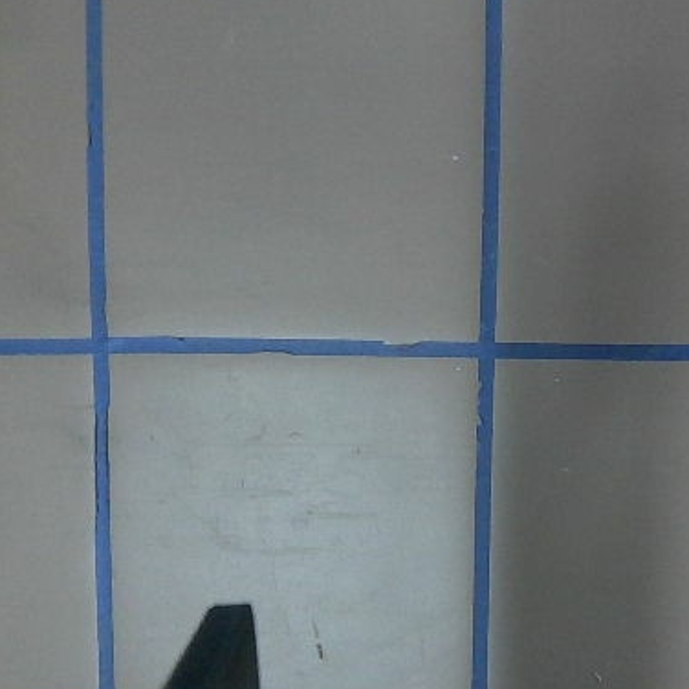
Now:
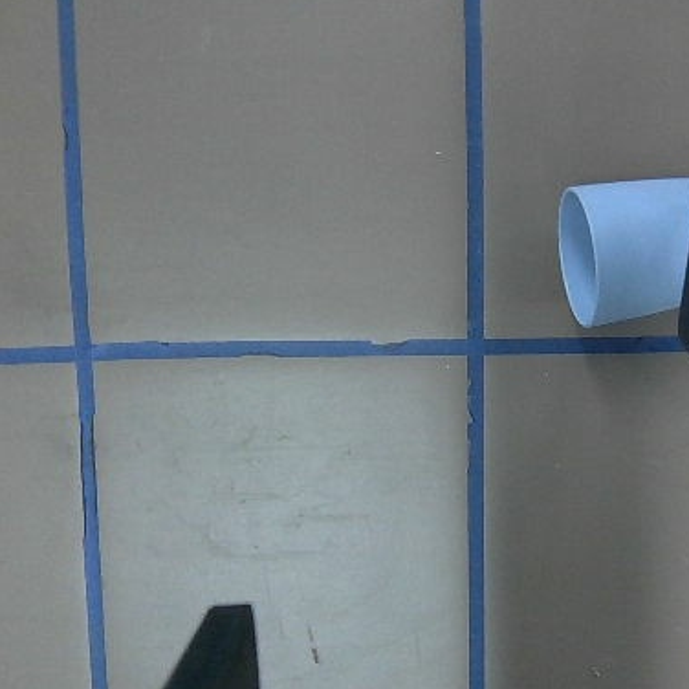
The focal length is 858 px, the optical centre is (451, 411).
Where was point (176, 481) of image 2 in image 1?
[188, 474]
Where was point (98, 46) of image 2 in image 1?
[123, 44]
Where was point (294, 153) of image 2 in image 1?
[313, 153]
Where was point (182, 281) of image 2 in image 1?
[199, 277]
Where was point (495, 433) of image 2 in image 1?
[504, 435]
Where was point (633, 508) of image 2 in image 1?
[639, 514]
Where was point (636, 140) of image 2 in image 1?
[652, 149]
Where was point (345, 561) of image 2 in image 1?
[352, 558]
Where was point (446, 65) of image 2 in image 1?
[465, 70]
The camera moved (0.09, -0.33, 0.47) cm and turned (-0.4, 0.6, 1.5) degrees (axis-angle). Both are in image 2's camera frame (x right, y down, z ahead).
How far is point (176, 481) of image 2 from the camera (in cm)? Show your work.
Match in image 1: (188, 474)
Lens distortion: small
Corrected for the turn = (188, 474) rotated by (0.4, -0.6, -1.5) degrees = (180, 475)
Disparity in y = 475 - 481 = -6 px, too small to triangulate
Depth by eye ≈ 52.7 cm
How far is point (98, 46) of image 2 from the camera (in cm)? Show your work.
Match in image 1: (123, 44)
Lens distortion: small
Corrected for the turn = (123, 44) rotated by (0.4, -0.6, -1.5) degrees = (102, 44)
Disparity in x = 102 - 98 = 4 px, too small to triangulate
Depth by eye ≈ 50.1 cm
